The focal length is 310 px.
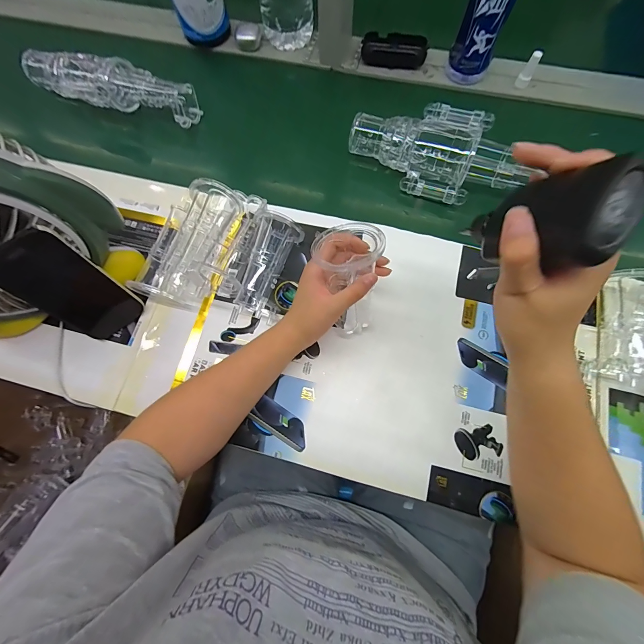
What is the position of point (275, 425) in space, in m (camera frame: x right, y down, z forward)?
(-0.057, 0.127, 0.382)

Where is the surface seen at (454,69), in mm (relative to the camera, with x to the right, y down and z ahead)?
(220, -420, 519)

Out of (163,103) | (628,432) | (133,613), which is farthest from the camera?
(163,103)

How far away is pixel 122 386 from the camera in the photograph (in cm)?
40.1

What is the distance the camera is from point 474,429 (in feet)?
1.25

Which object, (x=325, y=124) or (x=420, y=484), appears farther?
(x=325, y=124)

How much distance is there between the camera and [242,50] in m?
0.56

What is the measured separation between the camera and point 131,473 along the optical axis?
0.29 meters

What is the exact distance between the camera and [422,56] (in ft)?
1.76

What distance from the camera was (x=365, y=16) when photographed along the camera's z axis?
2.444ft

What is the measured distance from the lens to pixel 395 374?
400 mm

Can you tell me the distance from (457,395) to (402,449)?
9.6cm

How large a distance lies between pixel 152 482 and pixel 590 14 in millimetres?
1172

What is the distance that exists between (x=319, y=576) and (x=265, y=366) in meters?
0.20

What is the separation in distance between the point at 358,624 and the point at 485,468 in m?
0.21

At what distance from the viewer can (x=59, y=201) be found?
0.33 m

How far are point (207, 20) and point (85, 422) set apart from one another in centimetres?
84.9

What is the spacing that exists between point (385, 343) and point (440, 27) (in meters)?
0.85

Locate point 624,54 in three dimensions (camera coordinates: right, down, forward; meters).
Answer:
(0.656, -0.580, 0.680)

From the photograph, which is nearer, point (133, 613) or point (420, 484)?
point (133, 613)

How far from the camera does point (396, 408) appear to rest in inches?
15.23

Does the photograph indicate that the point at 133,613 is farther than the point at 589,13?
No

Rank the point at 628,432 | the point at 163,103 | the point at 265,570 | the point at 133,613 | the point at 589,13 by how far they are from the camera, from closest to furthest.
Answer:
the point at 133,613, the point at 265,570, the point at 628,432, the point at 163,103, the point at 589,13
